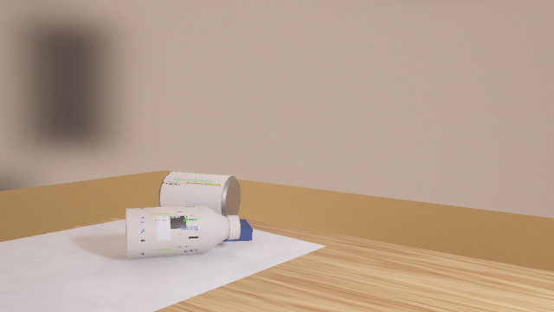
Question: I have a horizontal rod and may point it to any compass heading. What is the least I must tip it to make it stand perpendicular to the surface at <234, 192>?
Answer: 0°.

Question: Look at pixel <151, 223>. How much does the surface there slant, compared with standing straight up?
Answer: 35°.

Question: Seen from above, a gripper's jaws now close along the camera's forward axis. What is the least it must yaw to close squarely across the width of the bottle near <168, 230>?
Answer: 19°.

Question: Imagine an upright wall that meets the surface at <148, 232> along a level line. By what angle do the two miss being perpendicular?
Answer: 77°.

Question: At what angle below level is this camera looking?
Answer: 6°.

